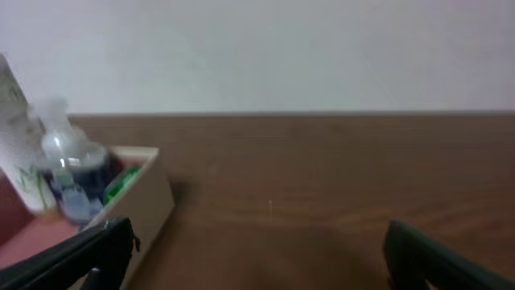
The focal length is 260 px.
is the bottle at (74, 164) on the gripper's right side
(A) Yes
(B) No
B

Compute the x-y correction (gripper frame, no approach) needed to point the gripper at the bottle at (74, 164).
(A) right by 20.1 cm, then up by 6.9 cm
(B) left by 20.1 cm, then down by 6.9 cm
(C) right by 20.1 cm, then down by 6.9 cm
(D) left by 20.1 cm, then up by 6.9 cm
B

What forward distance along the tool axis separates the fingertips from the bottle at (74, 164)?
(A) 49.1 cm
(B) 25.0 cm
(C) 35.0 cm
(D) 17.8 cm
D

